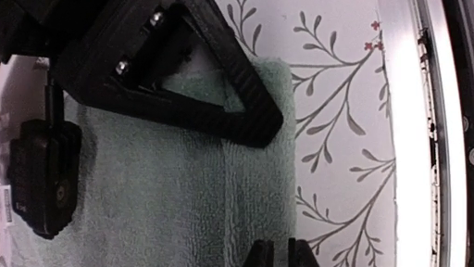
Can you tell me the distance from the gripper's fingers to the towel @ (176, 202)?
6.3 centimeters.
